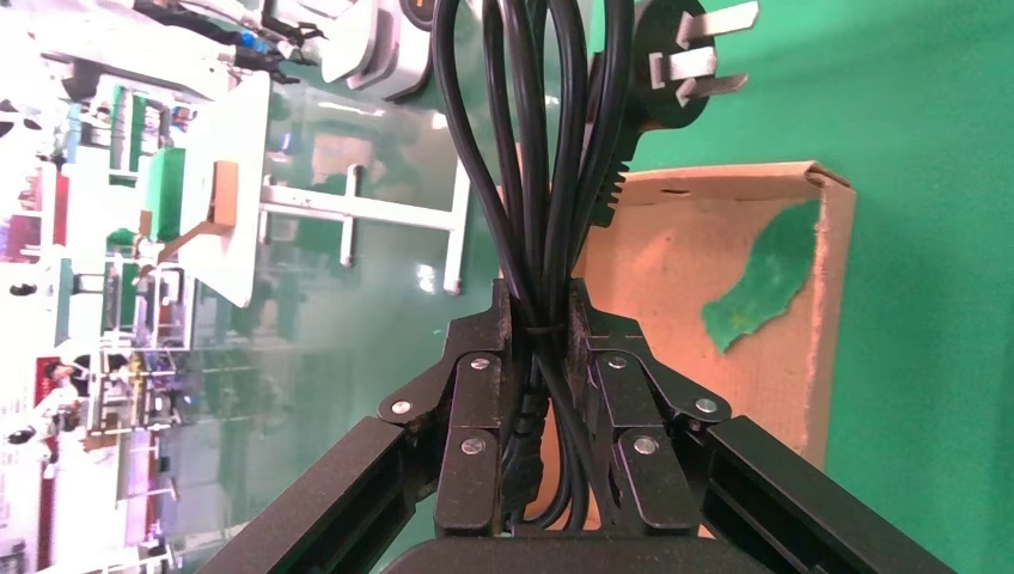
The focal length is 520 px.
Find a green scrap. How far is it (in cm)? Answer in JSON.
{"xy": [759, 287], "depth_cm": 29.3}
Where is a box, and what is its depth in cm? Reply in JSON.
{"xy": [756, 385], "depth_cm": 29.5}
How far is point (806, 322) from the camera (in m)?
0.275
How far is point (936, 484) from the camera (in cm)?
23.5
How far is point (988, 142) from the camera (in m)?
0.224
